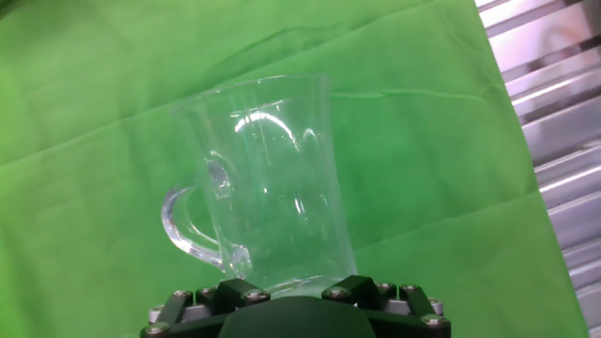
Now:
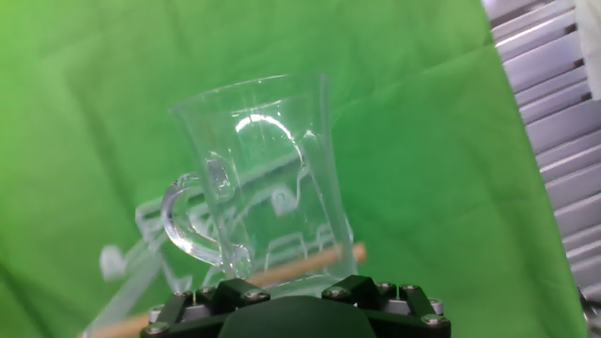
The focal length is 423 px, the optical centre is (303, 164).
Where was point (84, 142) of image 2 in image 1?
[5, 290]
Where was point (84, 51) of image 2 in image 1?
[14, 178]
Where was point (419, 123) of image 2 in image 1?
[439, 285]
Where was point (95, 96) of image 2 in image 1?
[23, 234]
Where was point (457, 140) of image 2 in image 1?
[490, 310]
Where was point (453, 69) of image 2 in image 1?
[483, 221]
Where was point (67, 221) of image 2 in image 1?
out of view
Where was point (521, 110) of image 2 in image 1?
[571, 273]
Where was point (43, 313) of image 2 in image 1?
out of view
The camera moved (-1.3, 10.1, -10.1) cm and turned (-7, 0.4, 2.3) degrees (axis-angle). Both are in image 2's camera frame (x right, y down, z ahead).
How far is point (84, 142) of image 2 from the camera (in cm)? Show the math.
In image 1: (5, 290)
Lens distortion: small
With the camera's turn undone = (5, 290) rotated by (7, -0.4, -2.3) degrees = (14, 247)
Disparity in y = 247 − 142 = 105 px
Pixels from centre = 247 − 164 = 83 px
Depth = (focal length × move down − pixels from centre × move ahead) / disparity = (423 × 10.1 − 83 × (-10.1)) / 105 = (4272.3 − (-838.3)) / 105 = 5110.6 / 105 = 48.7 cm
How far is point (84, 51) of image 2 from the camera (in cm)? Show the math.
In image 1: (14, 178)
Lens distortion: small
With the camera's turn undone = (14, 178) rotated by (7, -0.4, -2.3) degrees = (9, 138)
Disparity in y = 138 − 51 = 87 px
Pixels from centre = 138 − 164 = -26 px
Depth = (focal length × move down − pixels from centre × move ahead) / disparity = (423 × 10.1 − (-26) × (-10.1)) / 87 = (4272.3 − 262.6) / 87 = 4009.7 / 87 = 46.1 cm
